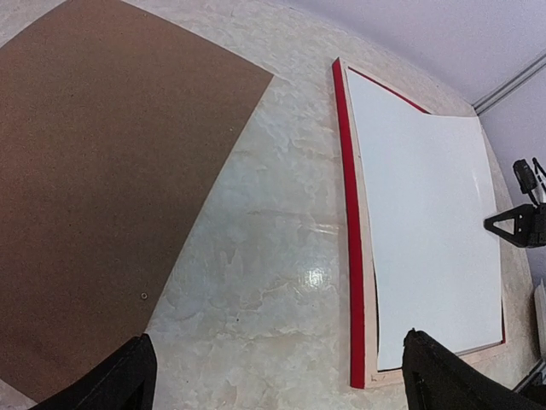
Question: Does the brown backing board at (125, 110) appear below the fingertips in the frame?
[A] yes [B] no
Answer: [B] no

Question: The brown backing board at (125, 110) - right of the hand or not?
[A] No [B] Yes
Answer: [A] No

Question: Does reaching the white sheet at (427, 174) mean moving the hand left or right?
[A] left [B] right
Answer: [B] right

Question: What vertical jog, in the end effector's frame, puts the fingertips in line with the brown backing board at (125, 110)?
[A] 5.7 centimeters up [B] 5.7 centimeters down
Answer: [A] 5.7 centimeters up

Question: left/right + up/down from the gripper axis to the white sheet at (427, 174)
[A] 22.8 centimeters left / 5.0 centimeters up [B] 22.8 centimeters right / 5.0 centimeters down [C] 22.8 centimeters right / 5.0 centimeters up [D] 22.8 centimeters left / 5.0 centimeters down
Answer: [B] 22.8 centimeters right / 5.0 centimeters down

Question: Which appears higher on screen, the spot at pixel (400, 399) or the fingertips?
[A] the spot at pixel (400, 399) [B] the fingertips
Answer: [B] the fingertips

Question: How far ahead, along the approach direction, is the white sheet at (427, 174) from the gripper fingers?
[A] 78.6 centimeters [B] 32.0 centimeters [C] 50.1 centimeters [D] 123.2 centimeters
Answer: [B] 32.0 centimeters

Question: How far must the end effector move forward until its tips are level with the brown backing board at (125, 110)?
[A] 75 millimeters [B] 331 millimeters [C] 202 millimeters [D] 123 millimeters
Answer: [C] 202 millimeters

